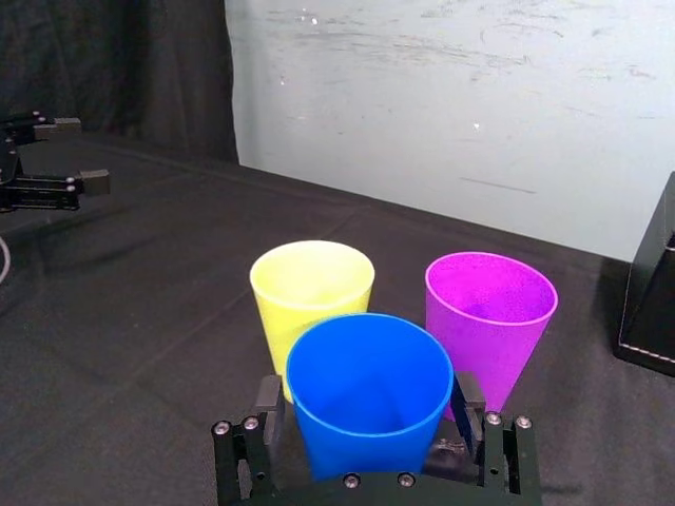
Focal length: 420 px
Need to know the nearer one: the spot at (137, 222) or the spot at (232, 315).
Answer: The spot at (232, 315).
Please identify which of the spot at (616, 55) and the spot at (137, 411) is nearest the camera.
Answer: The spot at (137, 411).
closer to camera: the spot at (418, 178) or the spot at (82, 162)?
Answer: The spot at (82, 162).
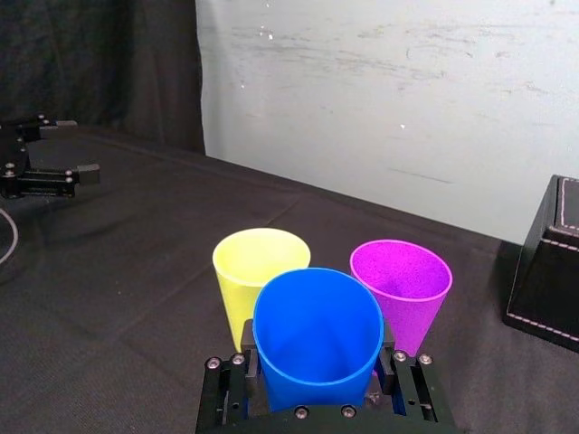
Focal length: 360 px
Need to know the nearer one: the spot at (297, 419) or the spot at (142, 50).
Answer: The spot at (297, 419).
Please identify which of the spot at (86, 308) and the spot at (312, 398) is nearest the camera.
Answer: The spot at (312, 398).
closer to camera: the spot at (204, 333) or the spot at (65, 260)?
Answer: The spot at (204, 333).
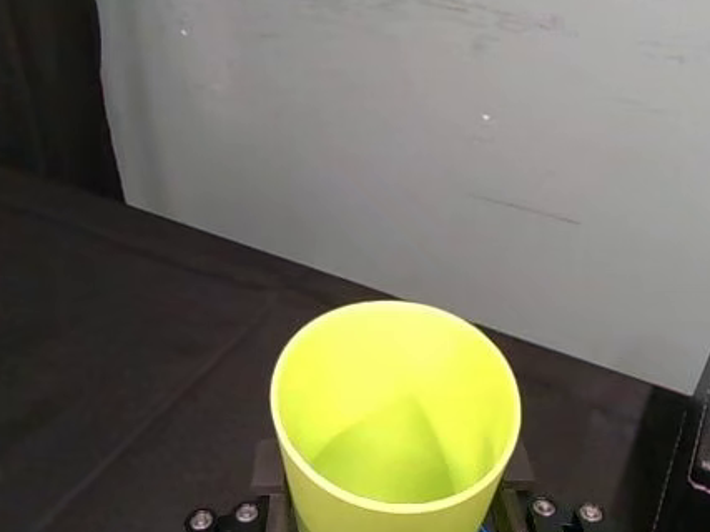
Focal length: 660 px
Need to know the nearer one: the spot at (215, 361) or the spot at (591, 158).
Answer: The spot at (215, 361).
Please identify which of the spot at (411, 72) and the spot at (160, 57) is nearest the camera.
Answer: The spot at (411, 72).
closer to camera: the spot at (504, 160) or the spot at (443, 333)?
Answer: The spot at (443, 333).
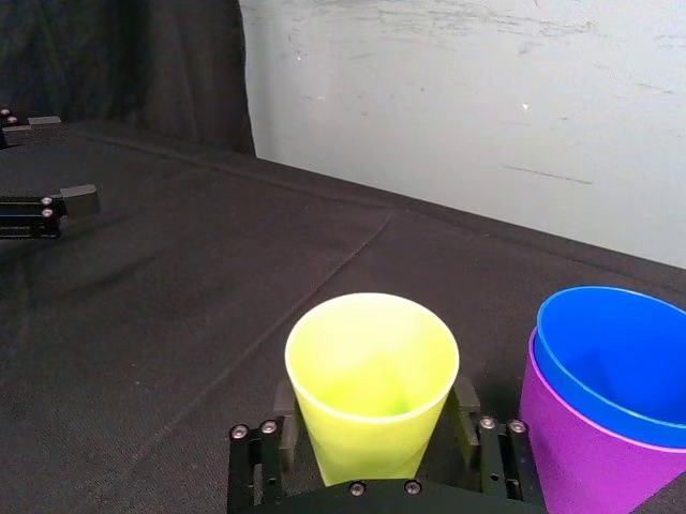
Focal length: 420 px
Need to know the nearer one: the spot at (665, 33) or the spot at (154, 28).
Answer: The spot at (665, 33).
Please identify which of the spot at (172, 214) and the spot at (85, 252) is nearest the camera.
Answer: The spot at (85, 252).
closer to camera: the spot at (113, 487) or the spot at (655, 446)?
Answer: The spot at (655, 446).
